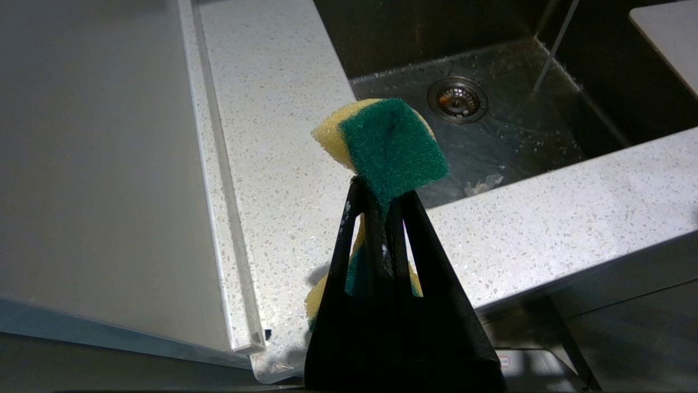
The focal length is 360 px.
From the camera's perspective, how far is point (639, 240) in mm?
326

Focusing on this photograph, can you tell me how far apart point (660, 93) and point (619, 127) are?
9.2 centimetres

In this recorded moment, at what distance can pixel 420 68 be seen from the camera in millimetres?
712

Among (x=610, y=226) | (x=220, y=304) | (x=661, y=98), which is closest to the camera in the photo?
(x=220, y=304)

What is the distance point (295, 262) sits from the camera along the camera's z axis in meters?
0.312

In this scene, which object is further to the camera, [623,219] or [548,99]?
[548,99]

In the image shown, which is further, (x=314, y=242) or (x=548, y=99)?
(x=548, y=99)

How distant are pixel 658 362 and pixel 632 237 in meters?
0.609

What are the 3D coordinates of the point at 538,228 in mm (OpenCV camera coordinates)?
(170, 29, 326)

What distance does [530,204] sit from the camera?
13.23 inches

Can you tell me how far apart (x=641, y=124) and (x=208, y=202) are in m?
0.673

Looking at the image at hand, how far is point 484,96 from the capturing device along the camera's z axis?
0.681 metres

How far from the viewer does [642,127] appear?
0.591 m

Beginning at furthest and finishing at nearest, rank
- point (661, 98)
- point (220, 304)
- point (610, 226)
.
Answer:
point (661, 98), point (610, 226), point (220, 304)

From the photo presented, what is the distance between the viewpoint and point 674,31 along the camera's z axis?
44.8 centimetres

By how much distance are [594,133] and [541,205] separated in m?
0.422

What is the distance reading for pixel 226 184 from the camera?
318 mm

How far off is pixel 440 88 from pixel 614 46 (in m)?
0.288

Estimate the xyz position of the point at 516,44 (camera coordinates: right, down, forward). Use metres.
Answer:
(0.342, -0.310, 0.743)

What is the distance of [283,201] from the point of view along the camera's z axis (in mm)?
336

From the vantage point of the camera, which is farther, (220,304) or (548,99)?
(548,99)

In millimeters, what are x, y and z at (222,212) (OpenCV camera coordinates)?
(-102, 13, 290)

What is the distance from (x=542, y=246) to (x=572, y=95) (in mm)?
505
